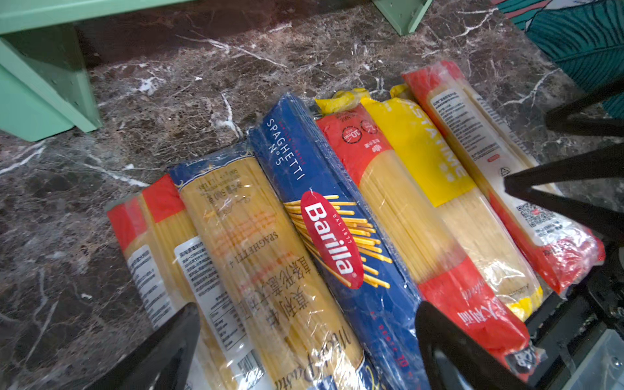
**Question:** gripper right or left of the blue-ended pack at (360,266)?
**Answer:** left

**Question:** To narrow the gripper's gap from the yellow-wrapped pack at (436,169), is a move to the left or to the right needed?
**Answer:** right

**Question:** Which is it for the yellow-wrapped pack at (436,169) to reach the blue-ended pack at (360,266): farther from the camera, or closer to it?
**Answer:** closer

